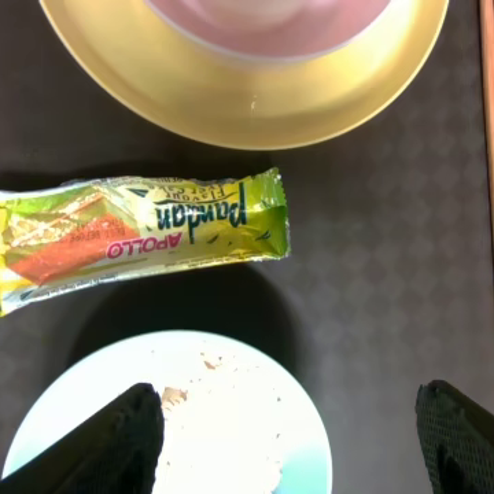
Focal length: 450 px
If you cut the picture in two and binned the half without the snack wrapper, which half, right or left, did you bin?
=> Right.
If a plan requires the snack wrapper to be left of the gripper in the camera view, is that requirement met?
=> Yes.
